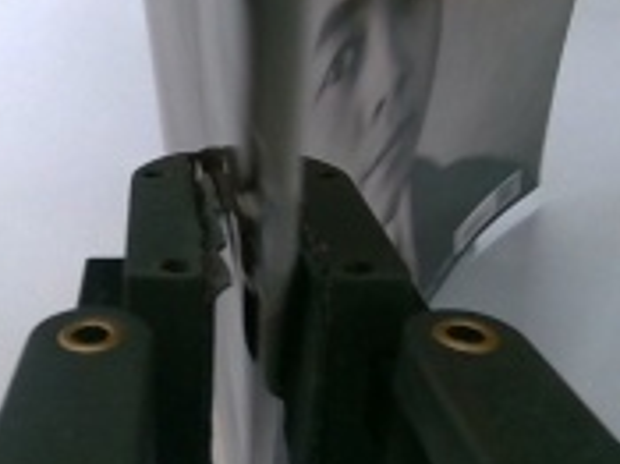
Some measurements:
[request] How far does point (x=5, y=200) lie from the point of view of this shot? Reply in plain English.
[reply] The distance from the camera to point (x=5, y=200) is 34.9 cm.
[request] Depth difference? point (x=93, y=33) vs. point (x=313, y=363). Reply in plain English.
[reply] Taking point (x=313, y=363) as the reference, point (x=93, y=33) is farther away by 33.7 cm.
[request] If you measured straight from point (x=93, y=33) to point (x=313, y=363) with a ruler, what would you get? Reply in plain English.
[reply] A string stretched from point (x=93, y=33) to point (x=313, y=363) would measure 38.2 cm.
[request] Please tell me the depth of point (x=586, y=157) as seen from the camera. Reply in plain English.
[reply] Along the camera's viewing axis, point (x=586, y=157) is 34.9 cm out.
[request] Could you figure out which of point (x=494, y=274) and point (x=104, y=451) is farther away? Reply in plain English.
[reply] Between point (x=494, y=274) and point (x=104, y=451), the greater distance from the camera belongs to point (x=494, y=274).
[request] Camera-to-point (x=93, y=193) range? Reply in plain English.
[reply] The z-distance from the camera to point (x=93, y=193) is 35.0 cm.
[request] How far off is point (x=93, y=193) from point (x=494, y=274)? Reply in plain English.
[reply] Straight-line distance, point (x=494, y=274) to point (x=93, y=193): 17.8 cm.
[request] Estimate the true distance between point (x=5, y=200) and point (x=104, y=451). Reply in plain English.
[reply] The direct distance between point (x=5, y=200) and point (x=104, y=451) works out to 31.9 cm.
